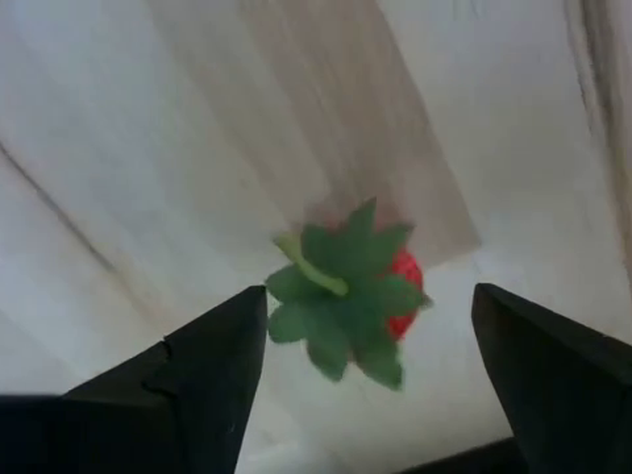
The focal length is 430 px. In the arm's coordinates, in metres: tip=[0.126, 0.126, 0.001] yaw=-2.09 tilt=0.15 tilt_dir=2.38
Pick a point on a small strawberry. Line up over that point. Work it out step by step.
Small strawberry: pixel (346, 290)
Where the gripper would land: (378, 282)
Gap right in the picture ≈ -0.008 m
Gap up in the picture ≈ -0.002 m
Picture right, in the arm's axes = (cos(yaw), sin(yaw)) = (cos(-2.09), sin(-2.09)) = (-0.496, -0.868)
Picture up, in the arm's axes = (-sin(yaw), cos(yaw)) = (0.868, -0.496)
Move = gap right · picture right + gap up · picture up = -0.008 · (-0.496, -0.868) + (-0.002) · (0.868, -0.496) = (0.002, 0.008) m
Goal = tip + move = (0.126, 0.126) + (0.002, 0.008) = (0.128, 0.134) m
Length of the move = √(0.002² + 0.008²) = 0.008 m
Lined up to begin with (within 0.02 m)? 0.008 < 0.02, so yes
